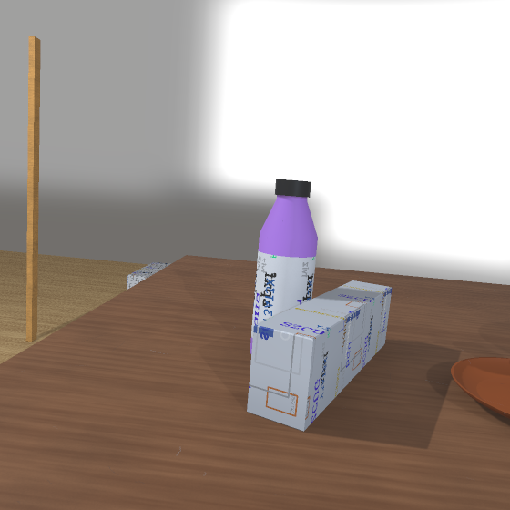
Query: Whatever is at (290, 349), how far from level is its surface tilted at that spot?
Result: ~90 deg
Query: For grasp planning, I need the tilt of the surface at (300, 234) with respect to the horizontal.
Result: ~69 deg
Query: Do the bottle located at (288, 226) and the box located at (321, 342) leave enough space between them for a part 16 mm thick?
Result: No
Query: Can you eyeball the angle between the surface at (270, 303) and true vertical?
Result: ~0 deg
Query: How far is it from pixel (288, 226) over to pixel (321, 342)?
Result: ~119 mm
